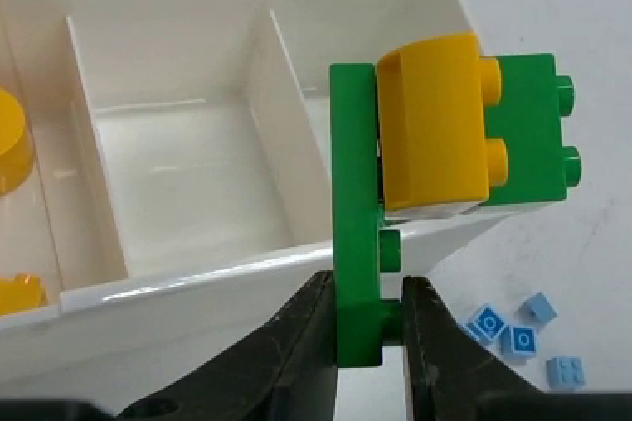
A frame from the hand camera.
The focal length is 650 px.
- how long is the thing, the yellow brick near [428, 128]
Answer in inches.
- 1.2 in
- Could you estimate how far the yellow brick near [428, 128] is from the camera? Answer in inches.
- 4.5 in
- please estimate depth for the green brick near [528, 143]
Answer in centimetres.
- 12.9 cm
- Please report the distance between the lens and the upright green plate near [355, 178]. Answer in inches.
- 5.2 in
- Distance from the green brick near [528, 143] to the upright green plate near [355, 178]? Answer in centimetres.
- 3.5 cm
